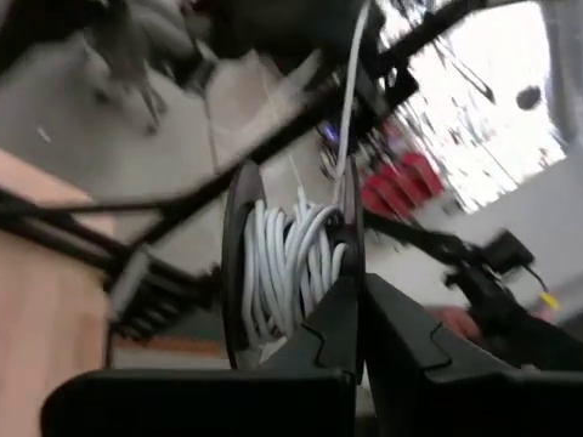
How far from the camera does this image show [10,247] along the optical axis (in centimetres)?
67.6

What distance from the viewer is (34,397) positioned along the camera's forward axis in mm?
578

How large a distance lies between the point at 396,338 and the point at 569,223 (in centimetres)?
373.7

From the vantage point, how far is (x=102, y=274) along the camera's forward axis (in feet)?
2.616

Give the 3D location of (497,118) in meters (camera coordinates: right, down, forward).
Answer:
(2.025, -0.987, 3.726)

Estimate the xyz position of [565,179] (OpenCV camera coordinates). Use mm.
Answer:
(2335, -338, 3176)

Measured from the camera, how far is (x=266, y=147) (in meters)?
0.653

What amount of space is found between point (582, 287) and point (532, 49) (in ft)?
6.599

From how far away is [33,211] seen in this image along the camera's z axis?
2.321 ft

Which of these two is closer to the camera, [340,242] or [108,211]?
[340,242]

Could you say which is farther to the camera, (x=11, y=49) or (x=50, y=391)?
(x=50, y=391)

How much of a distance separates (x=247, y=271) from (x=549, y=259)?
11.907 ft

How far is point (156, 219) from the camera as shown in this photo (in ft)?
2.527

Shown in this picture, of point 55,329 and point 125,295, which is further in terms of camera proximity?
point 125,295

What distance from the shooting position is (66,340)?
0.661 meters

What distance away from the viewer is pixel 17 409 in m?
0.552

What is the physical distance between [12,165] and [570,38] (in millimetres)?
3511
